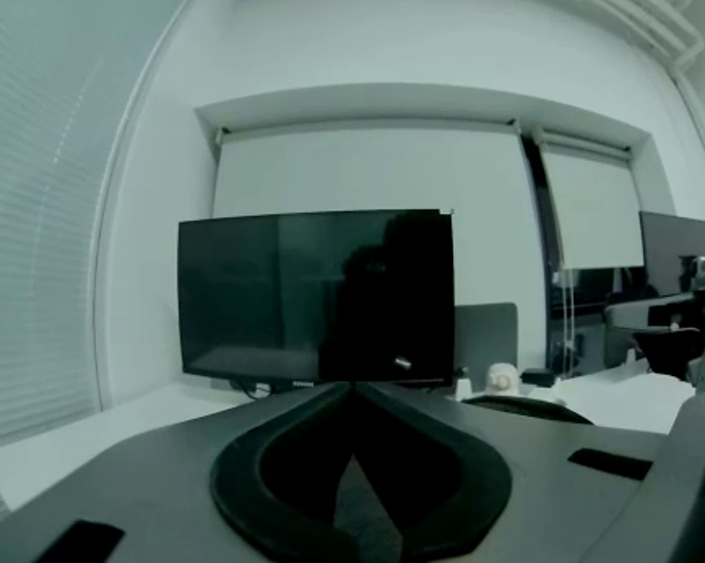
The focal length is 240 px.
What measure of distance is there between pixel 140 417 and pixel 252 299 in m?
0.406

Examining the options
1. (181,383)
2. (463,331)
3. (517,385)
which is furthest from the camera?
(181,383)

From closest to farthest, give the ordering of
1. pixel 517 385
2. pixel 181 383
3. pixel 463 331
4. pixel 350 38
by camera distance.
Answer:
1. pixel 517 385
2. pixel 463 331
3. pixel 181 383
4. pixel 350 38

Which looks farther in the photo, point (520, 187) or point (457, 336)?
point (520, 187)

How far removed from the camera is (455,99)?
755mm

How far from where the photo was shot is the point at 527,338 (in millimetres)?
777

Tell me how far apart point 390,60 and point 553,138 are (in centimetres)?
81.7

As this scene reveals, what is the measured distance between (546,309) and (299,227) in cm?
91.4

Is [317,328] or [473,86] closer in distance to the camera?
[317,328]

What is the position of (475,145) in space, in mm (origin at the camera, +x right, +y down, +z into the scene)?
(492, -535, 835)

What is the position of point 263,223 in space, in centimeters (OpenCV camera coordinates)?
(-18.4, -12.1, 48.2)

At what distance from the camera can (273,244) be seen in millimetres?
481

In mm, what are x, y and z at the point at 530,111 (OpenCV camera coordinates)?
(747, -691, 754)

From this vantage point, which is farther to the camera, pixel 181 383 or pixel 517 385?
pixel 181 383

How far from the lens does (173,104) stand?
61.5cm

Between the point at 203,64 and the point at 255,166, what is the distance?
0.549 metres

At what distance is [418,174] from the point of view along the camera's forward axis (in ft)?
2.736

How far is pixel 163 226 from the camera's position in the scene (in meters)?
0.654

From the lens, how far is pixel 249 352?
0.492 meters

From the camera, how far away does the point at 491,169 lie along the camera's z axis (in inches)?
32.50

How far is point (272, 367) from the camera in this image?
0.490 m

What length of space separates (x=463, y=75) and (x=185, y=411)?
1381 mm

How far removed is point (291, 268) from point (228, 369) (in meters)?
0.270
